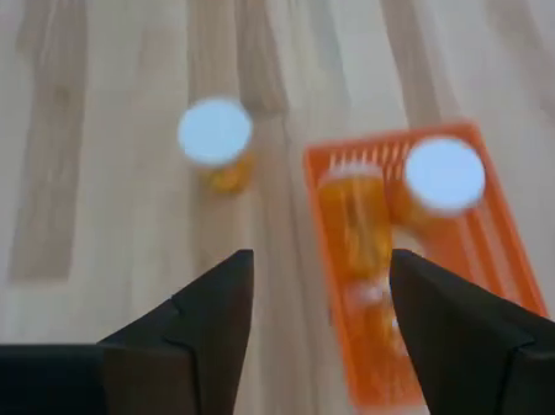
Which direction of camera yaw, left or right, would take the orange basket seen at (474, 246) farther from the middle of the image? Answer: left
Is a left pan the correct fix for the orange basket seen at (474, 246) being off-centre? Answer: no
